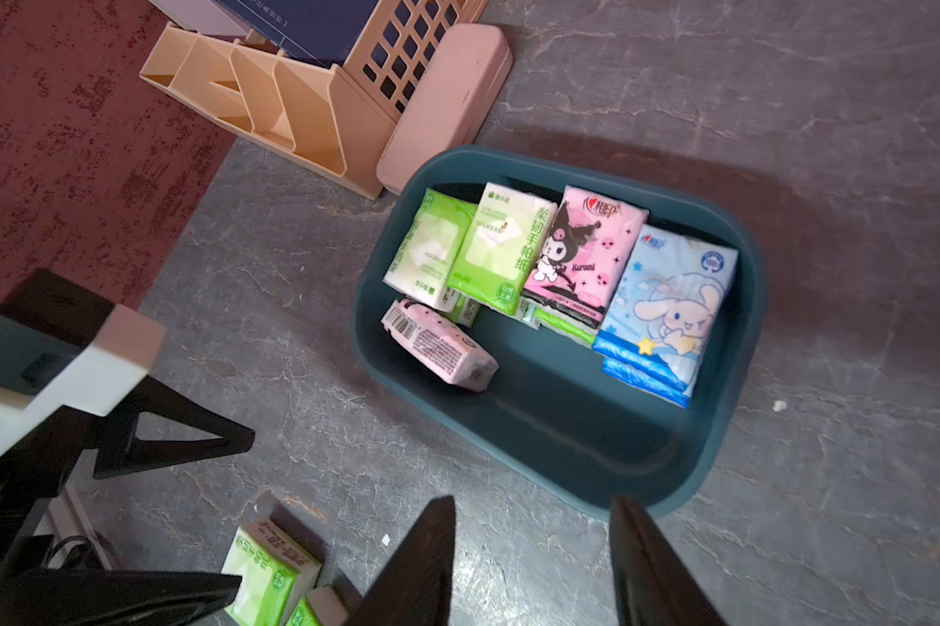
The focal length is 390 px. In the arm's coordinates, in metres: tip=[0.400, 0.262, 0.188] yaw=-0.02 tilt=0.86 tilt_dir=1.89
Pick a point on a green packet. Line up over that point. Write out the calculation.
Green packet: pixel (508, 230)
Where the gripper would land: (623, 475)
Gap right in the picture ≈ -0.055 m
Gap up in the picture ≈ 0.139 m
Picture right, in the arm's axes = (cos(yaw), sin(yaw)) = (cos(-0.02), sin(-0.02)) = (1.000, -0.020)
Picture up, in the arm's axes = (-sin(yaw), cos(yaw)) = (0.020, 1.000)
Move = gap right × picture right + gap up × picture up = -0.055 × (1.000, -0.020) + 0.139 × (0.020, 1.000) = (-0.052, 0.140) m
Goal = tip + move = (0.400, 0.262) + (-0.052, 0.140) = (0.348, 0.402) m
Distance to move = √((-0.052)² + 0.140²) = 0.149 m
Lined up before moving (within 0.02 m)? 0.149 ≥ 0.02, so no
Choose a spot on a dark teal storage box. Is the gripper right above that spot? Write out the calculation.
Dark teal storage box: pixel (588, 435)
Where the gripper would land: (623, 475)
Gap right in the picture ≈ -0.021 m
Gap up in the picture ≈ 0.022 m
Picture right, in the arm's axes = (cos(yaw), sin(yaw)) = (cos(-0.02), sin(-0.02)) = (1.000, -0.020)
Picture up, in the arm's axes = (-sin(yaw), cos(yaw)) = (0.020, 1.000)
Move = gap right × picture right + gap up × picture up = -0.021 × (1.000, -0.020) + 0.022 × (0.020, 1.000) = (-0.021, 0.022) m
Goal = tip + move = (0.400, 0.262) + (-0.021, 0.022) = (0.379, 0.284) m
Distance to move = √((-0.021)² + 0.022²) = 0.030 m
Lined up (within 0.02 m)? 0.030 ≥ 0.02, so no
